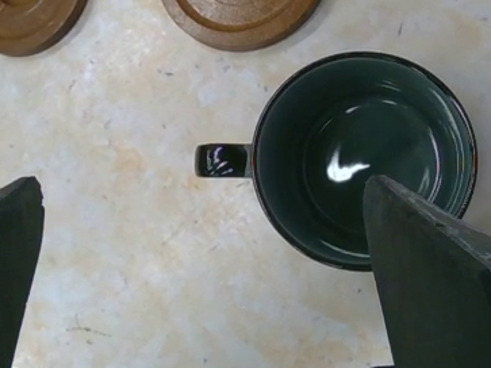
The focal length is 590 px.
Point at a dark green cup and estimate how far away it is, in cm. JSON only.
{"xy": [363, 118], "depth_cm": 31.3}
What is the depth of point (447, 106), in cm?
23.6
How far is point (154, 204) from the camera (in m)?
0.37
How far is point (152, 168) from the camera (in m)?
0.37
